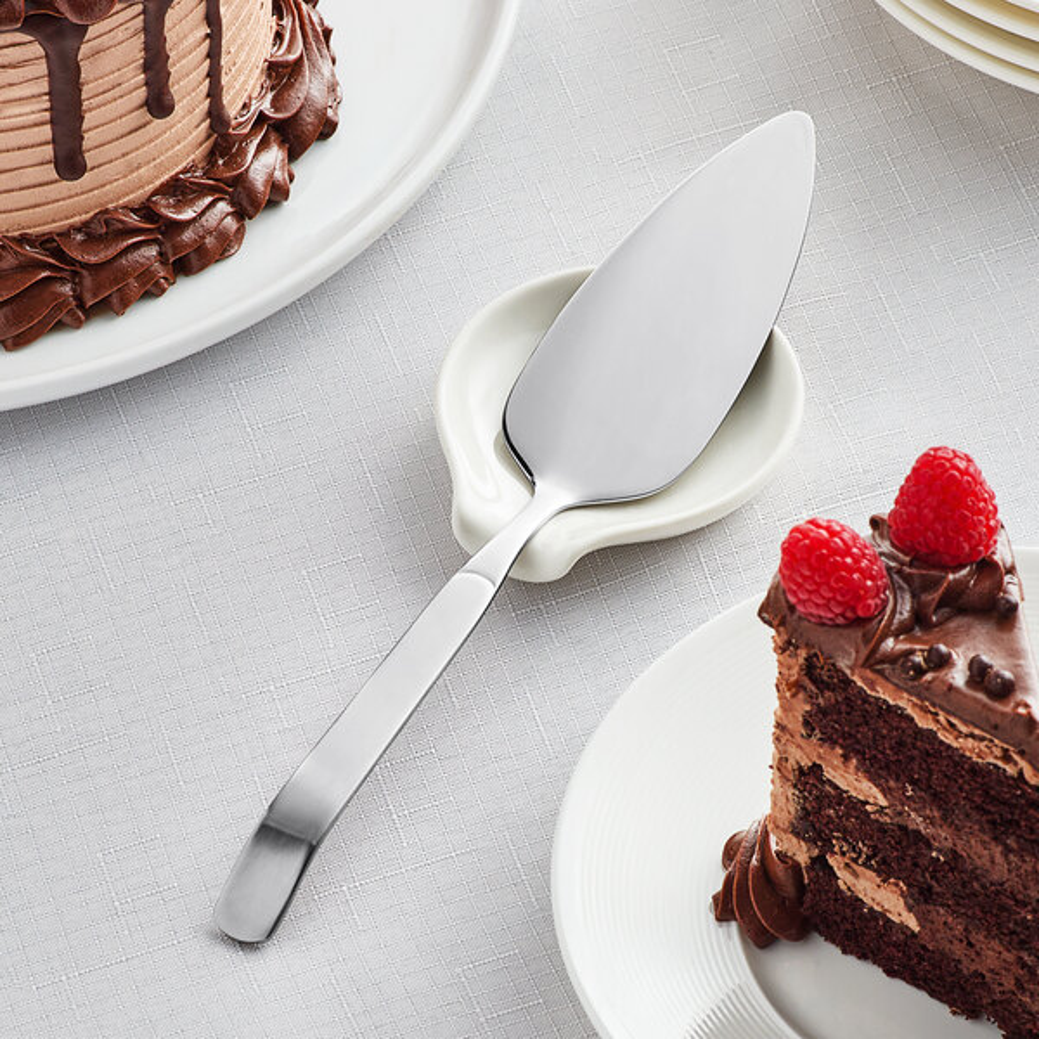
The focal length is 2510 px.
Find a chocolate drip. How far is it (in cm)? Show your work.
Location: (63, 89)
Endpoints: (51, 14), (73, 179)
Size in pixels = √((73 - 51)² + (179 - 14)²) = 166 px
True size ≈ 4.1 cm
Distance from the camera = focal length · true size / size in pixels = 2510 · 4.1 / 166 = 62.0 cm
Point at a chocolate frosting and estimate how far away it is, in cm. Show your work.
Location: (761, 889)
Endpoints: (743, 830), (776, 937)
Size in pixels = √((776 - 743)² + (937 - 830)²) = 112 px
True size ≈ 2.5 cm
Distance from the camera = focal length · true size / size in pixels = 2510 · 2.5 / 112 = 56.0 cm
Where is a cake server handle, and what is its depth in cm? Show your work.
Location: (366, 735)
Endpoints: (224, 932), (546, 489)
Size in pixels = √((546 - 224)² + (932 - 489)²) = 548 px
True size ≈ 12.5 cm
Distance from the camera = focal length · true size / size in pixels = 2510 · 12.5 / 548 = 57.3 cm
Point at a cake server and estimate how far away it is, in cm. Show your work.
Location: (575, 445)
Endpoints: (222, 930), (811, 127)
Size in pixels = √((811 - 222)² + (930 - 127)²) = 996 px
True size ≈ 25.4 cm
Distance from the camera = focal length · true size / size in pixels = 2510 · 25.4 / 996 = 64.0 cm
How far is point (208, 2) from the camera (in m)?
0.642
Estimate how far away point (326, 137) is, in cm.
70.9
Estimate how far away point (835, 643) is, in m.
0.527
